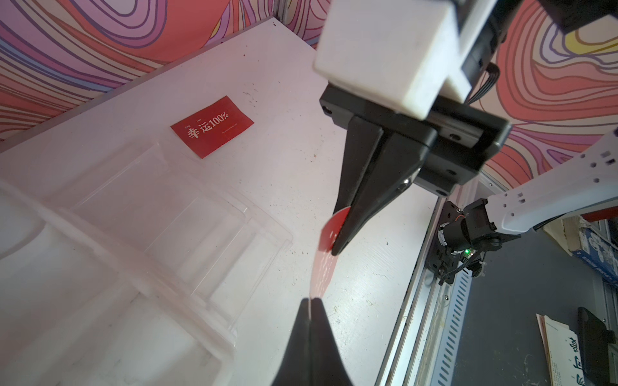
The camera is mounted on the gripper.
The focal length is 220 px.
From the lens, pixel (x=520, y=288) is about 54.0 centimetres away.
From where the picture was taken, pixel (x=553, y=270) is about 60.0 centimetres away.
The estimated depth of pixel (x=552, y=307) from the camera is 54.4 centimetres.
